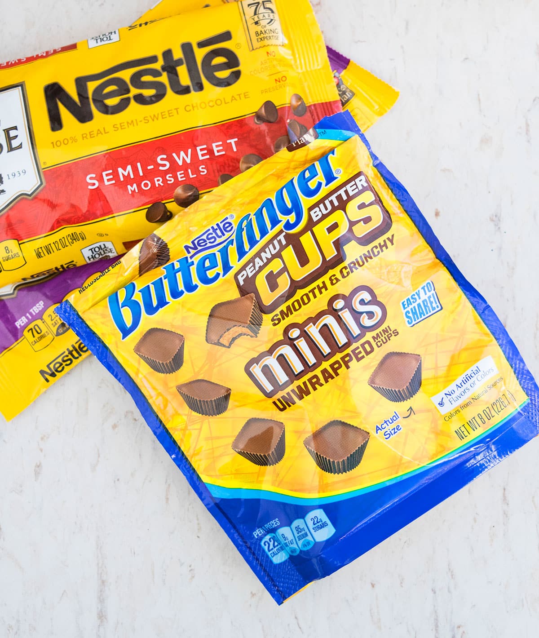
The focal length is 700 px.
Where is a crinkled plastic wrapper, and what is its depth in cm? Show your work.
Pixel: (311, 358)
Endpoints: (192, 209), (433, 504)
Apparent size = sqrt((433 - 192)**2 + (504 - 209)**2) = 381 px
True size ~ 21.0 cm
Distance = focal length * true size / apparent size = 700 * 21.0 / 381 = 38.6 cm
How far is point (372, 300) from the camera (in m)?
0.381
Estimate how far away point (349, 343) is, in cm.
38.1
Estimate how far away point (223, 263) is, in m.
0.389
